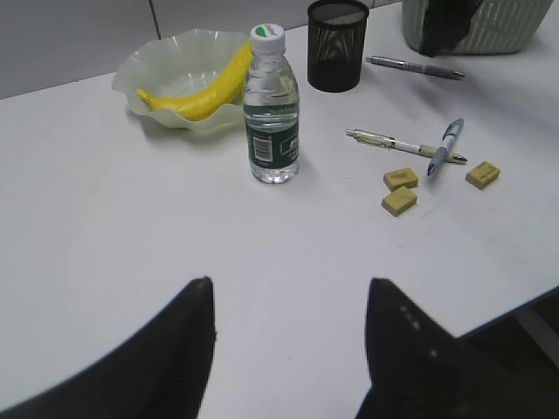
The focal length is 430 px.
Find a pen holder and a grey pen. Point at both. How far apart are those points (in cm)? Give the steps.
Pen holder: at (336, 48), depth ≈ 56.9 cm
Grey pen: at (415, 66), depth ≈ 64.8 cm
Difference across the image ≈ 12.8 cm
Depth difference = 64.8 - 56.9 = 7.9 cm
Distance = √(difference across the image² + depth difference²) = √(12.8² + 7.9²) = 15.0 cm
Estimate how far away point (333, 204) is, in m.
0.47
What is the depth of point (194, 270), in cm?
41.5
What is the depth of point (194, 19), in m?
0.67
